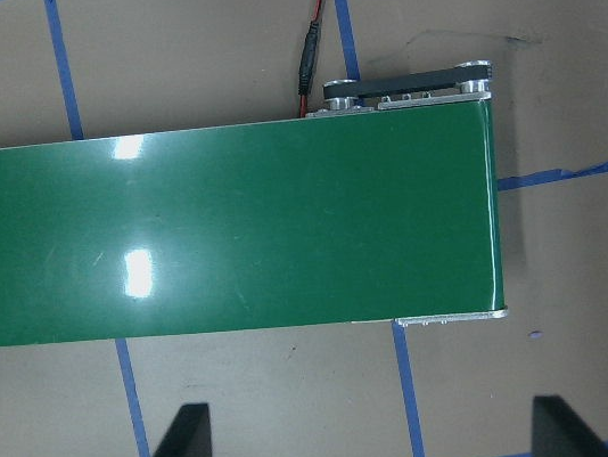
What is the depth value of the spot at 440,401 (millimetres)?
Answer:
464 mm
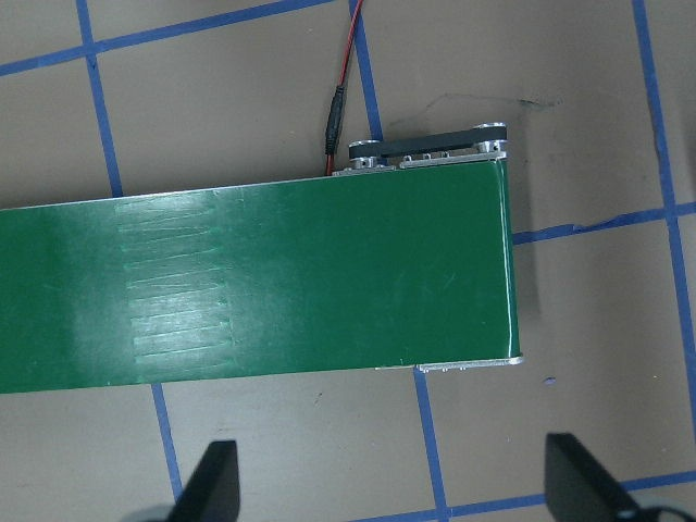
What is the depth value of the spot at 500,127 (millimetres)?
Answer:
376 mm
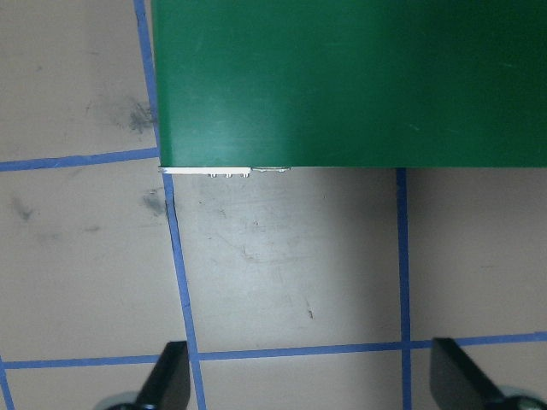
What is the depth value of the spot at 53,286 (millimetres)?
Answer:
449 mm
